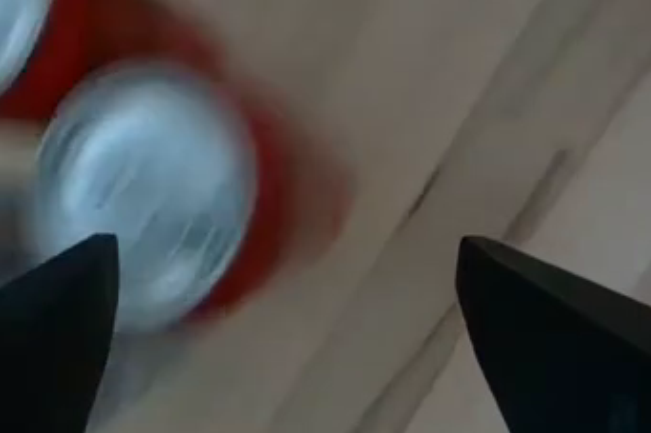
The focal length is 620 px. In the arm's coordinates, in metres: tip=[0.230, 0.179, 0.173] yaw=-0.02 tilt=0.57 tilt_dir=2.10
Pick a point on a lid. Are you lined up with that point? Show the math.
Lid: pixel (146, 155)
Where the gripper would land: (387, 254)
Offset right in the picture ≈ -0.037 m
Offset up in the picture ≈ 0.023 m
Picture right, in the arm's axes = (cos(yaw), sin(yaw)) = (cos(-0.02), sin(-0.02)) = (1.000, -0.020)
Picture up, in the arm's axes = (-sin(yaw), cos(yaw)) = (0.020, 1.000)
Move = offset right · picture right + offset up · picture up = -0.037 · (1.000, -0.020) + 0.023 · (0.020, 1.000) = (-0.037, 0.024) m
New position = tip + move = (0.230, 0.179) + (-0.037, 0.024) = (0.193, 0.203) m
Length of the move = √((-0.037)² + 0.024²) = 0.044 m
Lined up (within 0.02 m)? 0.044 ≥ 0.02, so no
